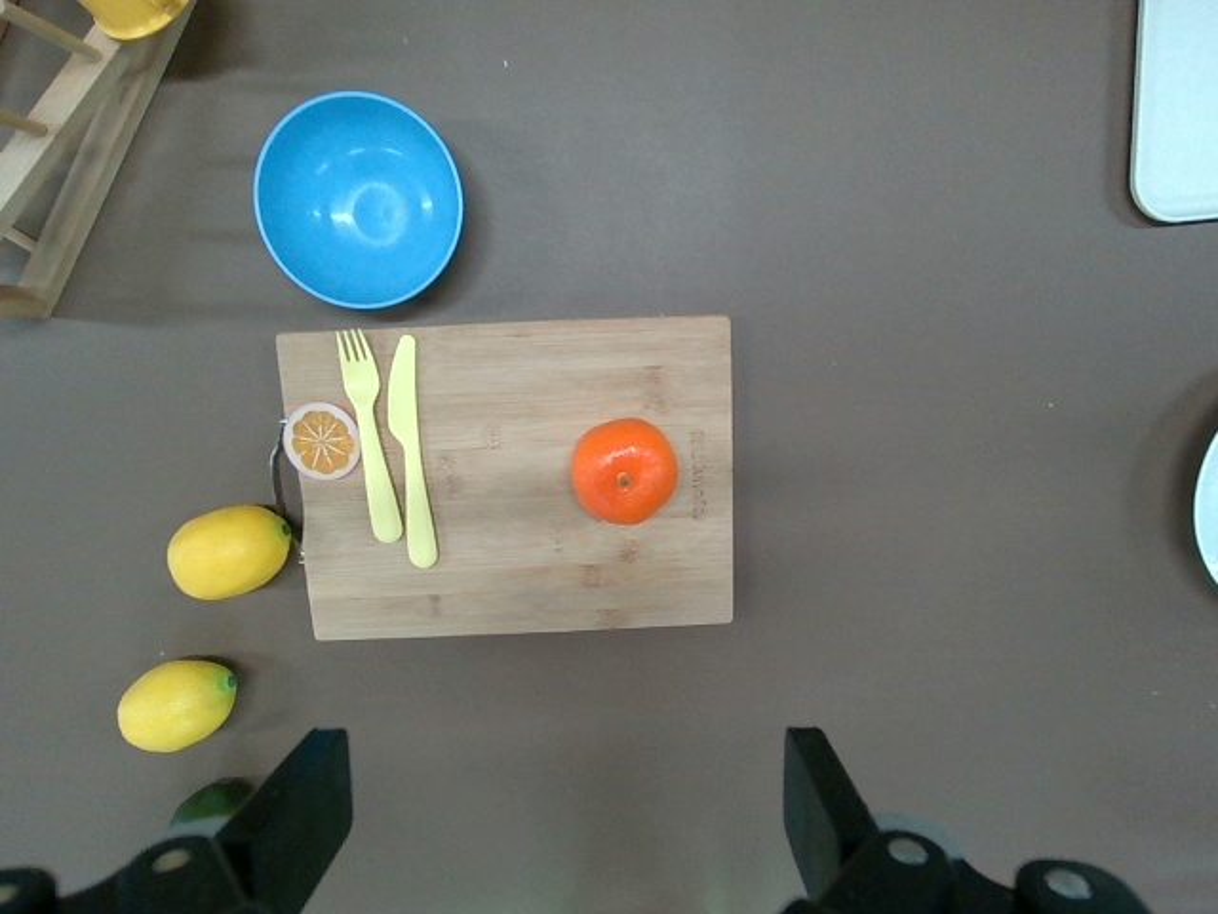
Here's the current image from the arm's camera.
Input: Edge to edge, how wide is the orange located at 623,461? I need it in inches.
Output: roughly 2.8 in
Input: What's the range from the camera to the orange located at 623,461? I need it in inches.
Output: roughly 19.5 in
